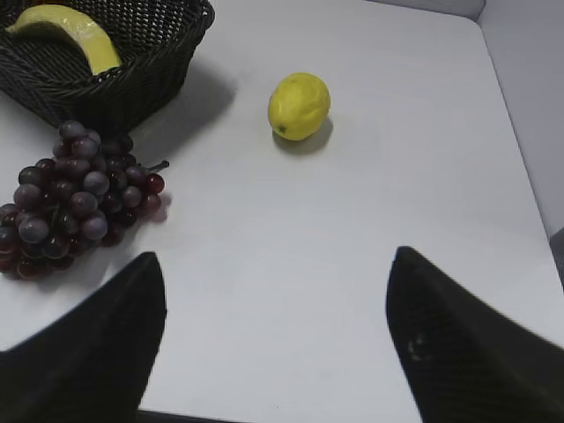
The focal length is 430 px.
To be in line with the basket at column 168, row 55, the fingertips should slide 9.1 cm left.
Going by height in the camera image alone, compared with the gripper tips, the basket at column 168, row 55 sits higher.
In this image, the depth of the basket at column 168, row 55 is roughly 38.1 cm.
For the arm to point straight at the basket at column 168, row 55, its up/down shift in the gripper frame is 2.8 cm up.
